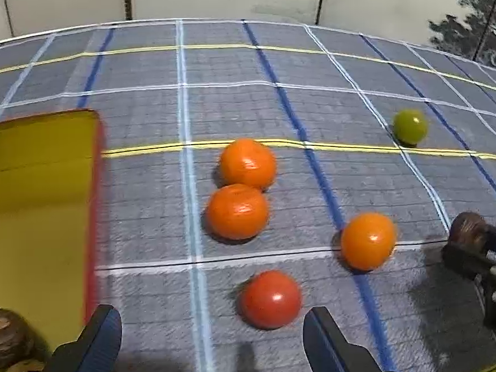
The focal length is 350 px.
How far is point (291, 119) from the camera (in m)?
0.315
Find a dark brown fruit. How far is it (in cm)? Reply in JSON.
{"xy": [0, 338], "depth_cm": 14.6}
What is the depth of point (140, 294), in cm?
19.8
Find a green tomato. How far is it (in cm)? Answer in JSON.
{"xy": [411, 126], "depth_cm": 28.5}
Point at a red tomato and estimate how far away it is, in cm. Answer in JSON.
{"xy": [270, 300], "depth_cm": 17.1}
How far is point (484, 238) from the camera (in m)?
0.184
